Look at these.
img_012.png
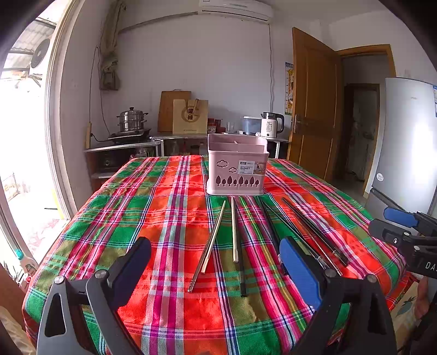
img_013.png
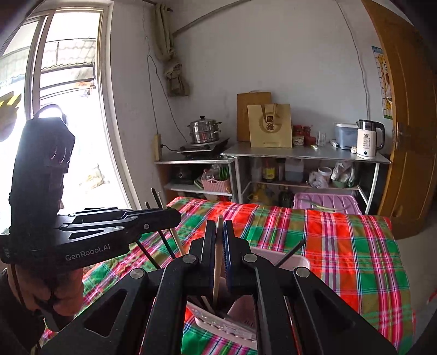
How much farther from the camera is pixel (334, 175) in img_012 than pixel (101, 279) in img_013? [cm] 231.7 cm
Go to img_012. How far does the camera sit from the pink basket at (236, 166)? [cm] roughly 39.4 cm
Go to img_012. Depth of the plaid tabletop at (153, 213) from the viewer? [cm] roughly 32.8 cm
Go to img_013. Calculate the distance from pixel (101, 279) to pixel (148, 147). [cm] roughly 122.5 cm
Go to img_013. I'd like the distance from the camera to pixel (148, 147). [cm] roughly 135.2 cm
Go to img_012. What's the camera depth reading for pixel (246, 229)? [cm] roughly 29.7 cm
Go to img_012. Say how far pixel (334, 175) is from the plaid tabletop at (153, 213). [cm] roughly 332.6 cm
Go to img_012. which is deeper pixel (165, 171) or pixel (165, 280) pixel (165, 171)
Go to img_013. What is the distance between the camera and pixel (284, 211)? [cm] roughly 48.7 cm
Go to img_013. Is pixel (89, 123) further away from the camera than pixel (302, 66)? yes
